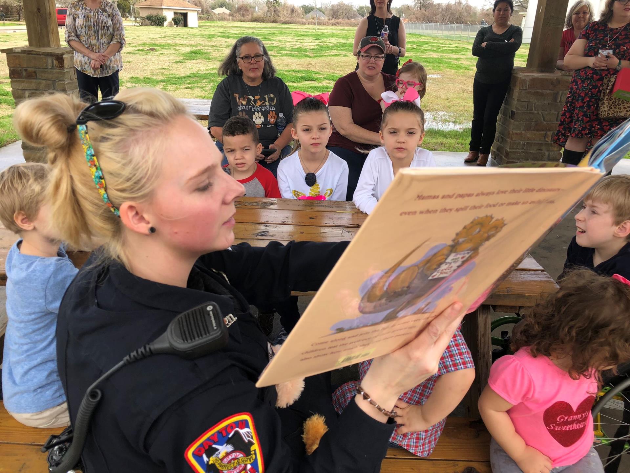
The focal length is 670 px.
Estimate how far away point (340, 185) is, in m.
1.884
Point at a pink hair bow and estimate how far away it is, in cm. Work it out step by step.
Pixel: (305, 95)
Edge pixels: (291, 96), (329, 96)
Apparent span = 329 − 291 = 38 px
Real span ≈ 13.9 cm
Depth = focal length × real span / apparent span = 670 × 13.9 / 38 = 245.1 cm
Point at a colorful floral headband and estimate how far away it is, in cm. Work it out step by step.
Pixel: (86, 144)
Edge pixels: (96, 102), (114, 214)
Apparent span = √((114 − 96)² + (214 − 102)²) = 113 px
Real span ≈ 12.2 cm
Depth = focal length × real span / apparent span = 670 × 12.2 / 113 = 72.3 cm
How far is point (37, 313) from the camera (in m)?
0.984
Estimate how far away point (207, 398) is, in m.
0.654
